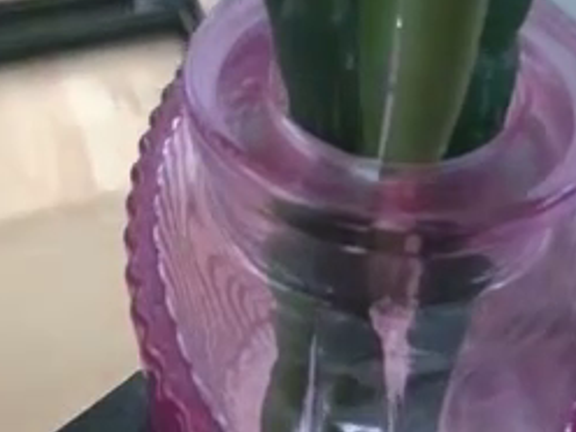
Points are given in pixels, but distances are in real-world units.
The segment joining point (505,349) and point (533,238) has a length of 1.1 cm.
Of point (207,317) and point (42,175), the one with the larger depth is point (42,175).
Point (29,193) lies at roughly 46.6 cm from the camera.
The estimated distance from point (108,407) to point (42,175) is 41.7 cm.
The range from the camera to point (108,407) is 8.8 cm.
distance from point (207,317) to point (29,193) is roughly 42.4 cm
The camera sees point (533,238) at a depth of 7.0 cm.
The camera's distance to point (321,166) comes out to 6.8 cm.
